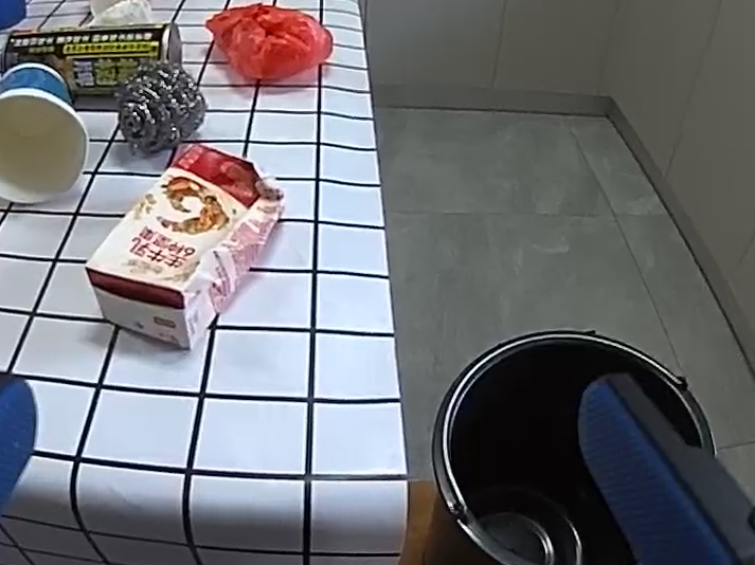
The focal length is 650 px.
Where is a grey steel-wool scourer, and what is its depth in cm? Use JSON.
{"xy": [162, 105], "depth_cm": 38.7}
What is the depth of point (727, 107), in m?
1.34
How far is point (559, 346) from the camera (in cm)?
53.4
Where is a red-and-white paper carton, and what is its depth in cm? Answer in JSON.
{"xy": [187, 249], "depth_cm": 30.2}
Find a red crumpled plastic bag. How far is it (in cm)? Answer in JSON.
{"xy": [273, 42], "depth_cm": 45.9}
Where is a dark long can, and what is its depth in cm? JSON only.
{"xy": [93, 54], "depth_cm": 43.9}
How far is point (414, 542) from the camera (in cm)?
61.4
